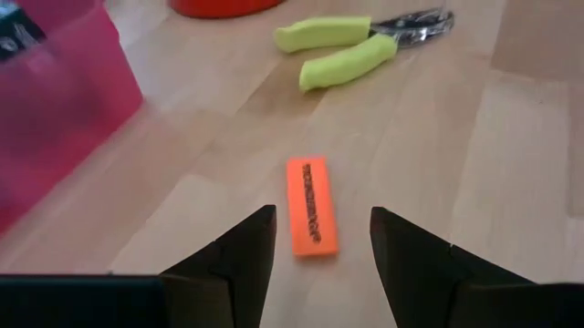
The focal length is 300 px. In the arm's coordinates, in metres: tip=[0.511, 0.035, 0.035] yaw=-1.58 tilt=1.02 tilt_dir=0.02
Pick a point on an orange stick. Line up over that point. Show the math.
Orange stick: at (311, 206)
Where the gripper would land: (321, 248)
Gap right in the picture ≈ -0.003 m
Gap up in the picture ≈ 0.022 m
Picture right, in the arm's axes = (cos(yaw), sin(yaw)) = (cos(-1.58), sin(-1.58)) = (-0.009, -1.000)
Picture up, in the arm's axes = (-sin(yaw), cos(yaw)) = (1.000, -0.009)
Move = gap right × picture right + gap up × picture up = -0.003 × (-0.009, -1.000) + 0.022 × (1.000, -0.009) = (0.022, 0.003) m
Goal = tip + move = (0.511, 0.035) + (0.022, 0.003) = (0.533, 0.038) m
Distance to move = √(0.022² + 0.003²) = 0.022 m
Lined up before the move (within 0.02 m)? 0.022 ≥ 0.02, so no
